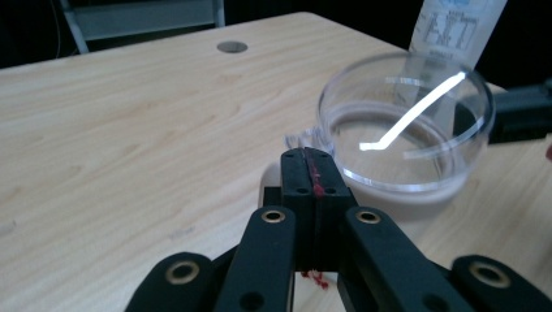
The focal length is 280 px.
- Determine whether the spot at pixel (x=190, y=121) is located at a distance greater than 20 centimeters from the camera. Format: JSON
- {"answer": true}
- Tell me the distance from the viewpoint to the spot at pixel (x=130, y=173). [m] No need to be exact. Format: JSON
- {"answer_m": 0.24}
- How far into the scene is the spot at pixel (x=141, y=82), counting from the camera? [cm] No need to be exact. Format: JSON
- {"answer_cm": 35}
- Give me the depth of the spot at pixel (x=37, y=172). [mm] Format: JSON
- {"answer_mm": 236}
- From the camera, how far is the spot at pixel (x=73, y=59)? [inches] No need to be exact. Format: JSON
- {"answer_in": 15}
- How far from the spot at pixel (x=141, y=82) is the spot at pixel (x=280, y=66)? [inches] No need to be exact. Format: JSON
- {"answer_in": 7}
